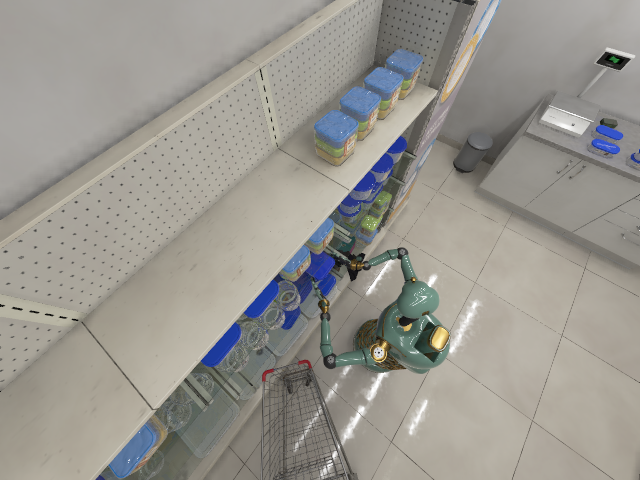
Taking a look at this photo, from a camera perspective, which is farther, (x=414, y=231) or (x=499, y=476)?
(x=414, y=231)

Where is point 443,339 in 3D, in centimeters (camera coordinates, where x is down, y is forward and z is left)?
(42.4, 108.4, -52.6)

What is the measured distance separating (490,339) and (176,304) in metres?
2.395

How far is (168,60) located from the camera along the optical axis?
0.657 metres

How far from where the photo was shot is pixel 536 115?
2088mm

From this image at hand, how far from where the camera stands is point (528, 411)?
1.907m

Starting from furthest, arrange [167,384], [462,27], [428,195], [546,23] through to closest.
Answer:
[428,195] → [546,23] → [462,27] → [167,384]

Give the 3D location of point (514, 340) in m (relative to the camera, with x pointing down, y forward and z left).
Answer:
(0.841, 2.129, -1.627)

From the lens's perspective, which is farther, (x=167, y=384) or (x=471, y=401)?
(x=471, y=401)

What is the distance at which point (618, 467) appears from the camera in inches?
68.96

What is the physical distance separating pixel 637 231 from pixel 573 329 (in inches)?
36.70

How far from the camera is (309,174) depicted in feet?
3.335

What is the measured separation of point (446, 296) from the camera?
230.7cm

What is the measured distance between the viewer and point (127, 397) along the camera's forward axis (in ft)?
2.245

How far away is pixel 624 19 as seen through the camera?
170.7cm

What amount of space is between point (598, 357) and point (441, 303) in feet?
4.080

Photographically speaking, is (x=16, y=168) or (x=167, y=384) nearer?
(x=16, y=168)

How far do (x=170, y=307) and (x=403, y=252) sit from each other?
1.134m

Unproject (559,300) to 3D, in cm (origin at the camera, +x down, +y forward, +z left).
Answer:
(53.9, 226.7, -213.4)

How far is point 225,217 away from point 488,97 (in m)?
2.888

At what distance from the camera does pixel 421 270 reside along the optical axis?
2.424m

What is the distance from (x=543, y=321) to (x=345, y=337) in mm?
1712

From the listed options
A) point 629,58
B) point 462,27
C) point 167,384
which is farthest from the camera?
point 629,58
